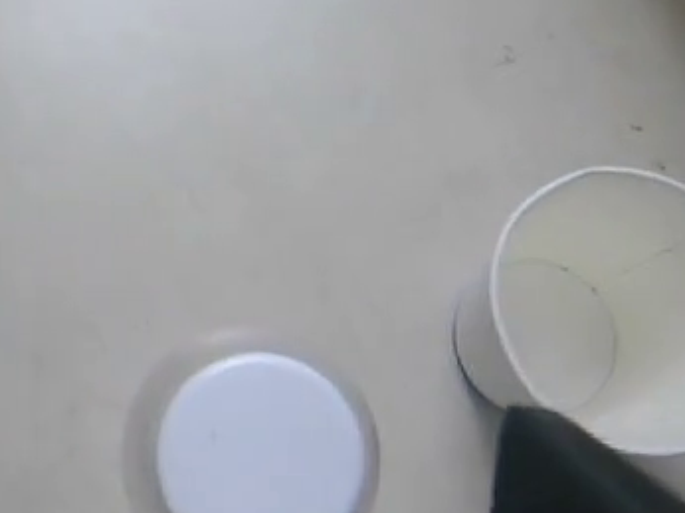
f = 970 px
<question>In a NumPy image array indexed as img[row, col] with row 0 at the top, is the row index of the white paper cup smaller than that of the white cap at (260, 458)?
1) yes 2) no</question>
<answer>1)</answer>
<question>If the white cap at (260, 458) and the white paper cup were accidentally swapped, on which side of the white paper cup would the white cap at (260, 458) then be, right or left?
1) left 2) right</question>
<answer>2)</answer>
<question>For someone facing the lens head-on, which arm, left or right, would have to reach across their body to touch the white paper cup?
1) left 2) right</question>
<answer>2)</answer>
